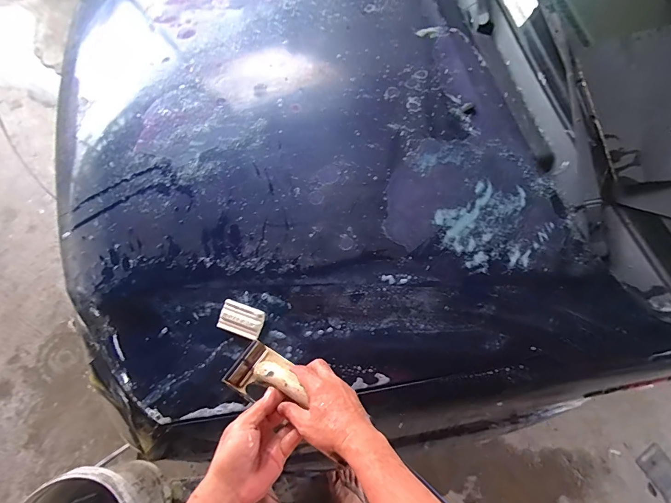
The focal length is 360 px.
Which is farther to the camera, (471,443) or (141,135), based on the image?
(471,443)

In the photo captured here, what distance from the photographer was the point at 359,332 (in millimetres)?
627

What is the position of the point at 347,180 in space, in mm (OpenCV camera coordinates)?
(23, -138, 694)

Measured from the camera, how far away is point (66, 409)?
71.24 inches

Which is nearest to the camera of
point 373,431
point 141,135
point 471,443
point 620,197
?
point 373,431

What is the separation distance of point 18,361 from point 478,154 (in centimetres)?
239.0

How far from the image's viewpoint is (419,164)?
0.691 meters

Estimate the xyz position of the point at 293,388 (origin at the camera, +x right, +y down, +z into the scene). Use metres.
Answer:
(-0.060, 0.198, 0.517)

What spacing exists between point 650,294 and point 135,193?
1.009 meters

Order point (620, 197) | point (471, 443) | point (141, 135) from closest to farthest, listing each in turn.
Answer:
point (620, 197)
point (141, 135)
point (471, 443)

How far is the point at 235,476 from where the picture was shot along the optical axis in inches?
16.77

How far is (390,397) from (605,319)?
37.7cm

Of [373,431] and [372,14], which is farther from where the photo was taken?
[372,14]

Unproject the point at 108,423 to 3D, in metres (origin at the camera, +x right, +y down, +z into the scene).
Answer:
(-1.188, 0.903, 1.870)

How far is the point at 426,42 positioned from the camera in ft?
2.600

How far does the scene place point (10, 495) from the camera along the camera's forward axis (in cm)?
166.7

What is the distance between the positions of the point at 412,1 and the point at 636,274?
74.9cm

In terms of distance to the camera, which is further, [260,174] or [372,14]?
[372,14]

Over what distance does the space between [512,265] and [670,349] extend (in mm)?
299

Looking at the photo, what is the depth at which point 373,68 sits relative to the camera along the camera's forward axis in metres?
0.777

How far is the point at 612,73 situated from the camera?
67.8cm

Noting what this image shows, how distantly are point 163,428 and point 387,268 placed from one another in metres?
0.518

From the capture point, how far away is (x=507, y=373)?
1.951ft
